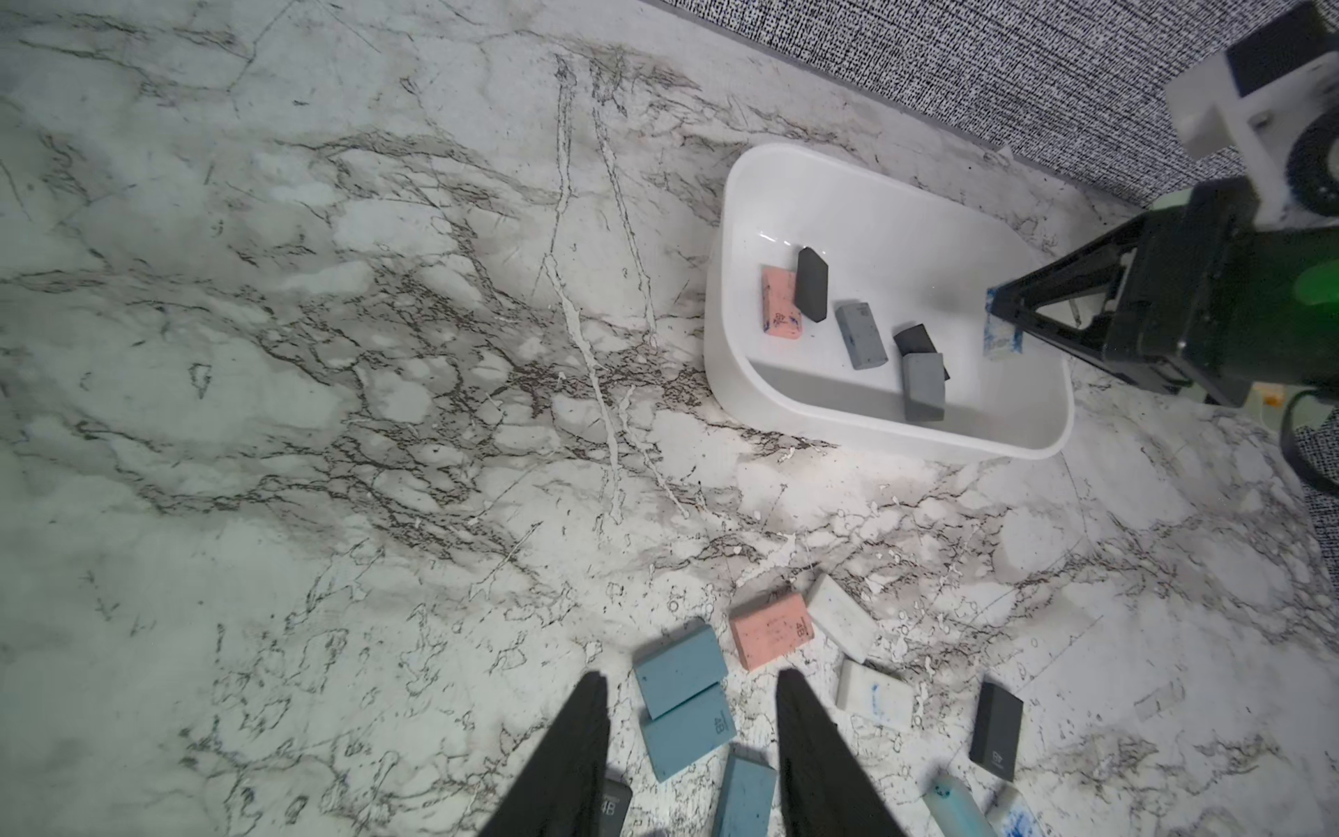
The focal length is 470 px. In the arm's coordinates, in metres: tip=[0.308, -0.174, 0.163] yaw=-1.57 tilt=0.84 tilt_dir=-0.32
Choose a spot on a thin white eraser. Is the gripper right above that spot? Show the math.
Thin white eraser: at (839, 614)
Spot straight below the gripper: (583, 632)
Error right in the image ≈ 0.142 m
Error up in the image ≈ 0.005 m
Image right, in the arm's axes = (cos(yaw), sin(yaw)) = (cos(-1.57), sin(-1.57)) = (0.001, -1.000)
Image up, in the arm's axes = (-sin(yaw), cos(yaw)) = (1.000, 0.001)
Move = error right · image right + error up · image up = 0.142 · (0.001, -1.000) + 0.005 · (1.000, 0.001) = (0.005, -0.142) m
Goal = tip + move = (0.308, -0.174) + (0.005, -0.142) = (0.313, -0.316) m
Length of the move = √(0.005² + (-0.142)²) = 0.142 m
Lined up (within 0.02 m)? 0.142 ≥ 0.02, so no
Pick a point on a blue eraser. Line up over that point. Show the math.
Blue eraser: at (694, 727)
Spot straight below the gripper: (583, 632)
Error right in the image ≈ 0.056 m
Error up in the image ≈ -0.041 m
Image right, in the arm's axes = (cos(yaw), sin(yaw)) = (cos(-1.57), sin(-1.57)) = (0.001, -1.000)
Image up, in the arm's axes = (-sin(yaw), cos(yaw)) = (1.000, 0.001)
Move = error right · image right + error up · image up = 0.056 · (0.001, -1.000) + (-0.041) · (1.000, 0.001) = (-0.041, -0.056) m
Goal = tip + move = (0.308, -0.174) + (-0.041, -0.056) = (0.267, -0.230) m
Length of the move = √((-0.041)² + (-0.056)²) = 0.069 m
Lined up before moving (within 0.02 m)? 0.069 ≥ 0.02, so no
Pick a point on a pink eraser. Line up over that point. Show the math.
Pink eraser: at (769, 632)
Spot straight below the gripper: (583, 632)
Error right in the image ≈ 0.097 m
Error up in the image ≈ -0.002 m
Image right, in the arm's axes = (cos(yaw), sin(yaw)) = (cos(-1.57), sin(-1.57)) = (0.001, -1.000)
Image up, in the arm's axes = (-sin(yaw), cos(yaw)) = (1.000, 0.001)
Move = error right · image right + error up · image up = 0.097 · (0.001, -1.000) + (-0.002) · (1.000, 0.001) = (-0.002, -0.097) m
Goal = tip + move = (0.308, -0.174) + (-0.002, -0.097) = (0.306, -0.271) m
Length of the move = √((-0.002)² + (-0.097)²) = 0.097 m
Lined up before moving (within 0.02 m)? 0.097 ≥ 0.02, so no
